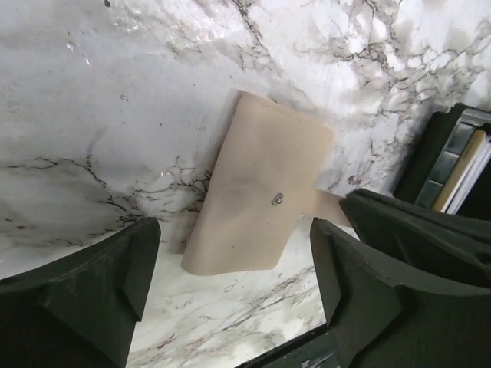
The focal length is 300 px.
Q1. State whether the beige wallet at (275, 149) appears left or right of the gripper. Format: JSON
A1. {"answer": "right"}

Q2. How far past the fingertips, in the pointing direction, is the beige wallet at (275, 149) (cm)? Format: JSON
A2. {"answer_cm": 4.6}

